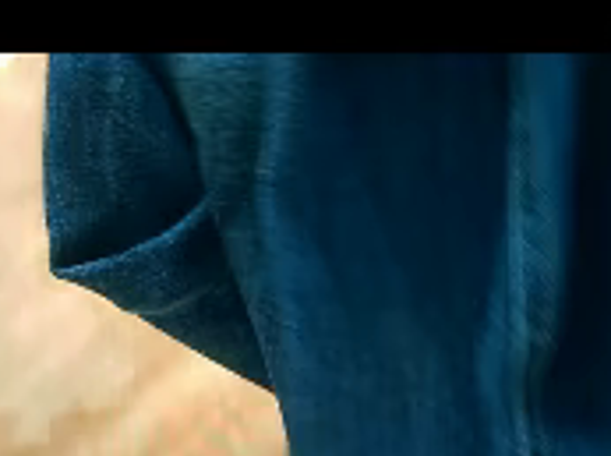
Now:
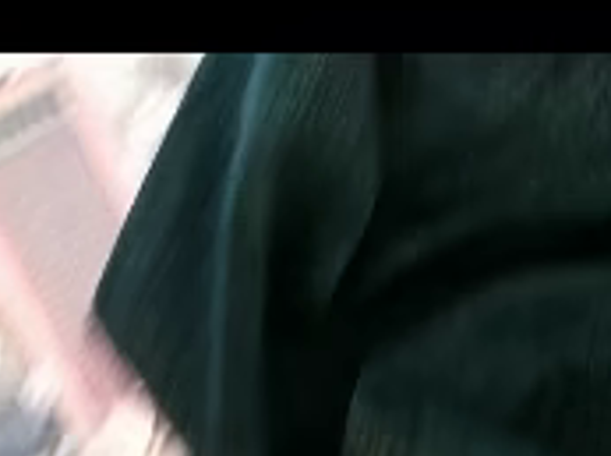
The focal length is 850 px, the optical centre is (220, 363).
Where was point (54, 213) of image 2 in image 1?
out of view
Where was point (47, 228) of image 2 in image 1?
out of view
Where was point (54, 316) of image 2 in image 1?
out of view
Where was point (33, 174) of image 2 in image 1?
out of view
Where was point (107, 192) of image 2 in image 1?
out of view
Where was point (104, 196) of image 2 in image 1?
out of view
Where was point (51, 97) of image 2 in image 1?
out of view
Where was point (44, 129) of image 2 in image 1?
out of view
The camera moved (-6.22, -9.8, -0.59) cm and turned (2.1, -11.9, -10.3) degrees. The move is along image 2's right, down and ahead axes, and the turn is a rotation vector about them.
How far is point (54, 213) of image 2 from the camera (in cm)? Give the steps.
Match in image 1: out of view, so can't triangulate
Estimated depth ≈ 24.5 cm
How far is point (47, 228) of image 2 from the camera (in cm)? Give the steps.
Match in image 1: out of view, so can't triangulate
Estimated depth ≈ 24.5 cm
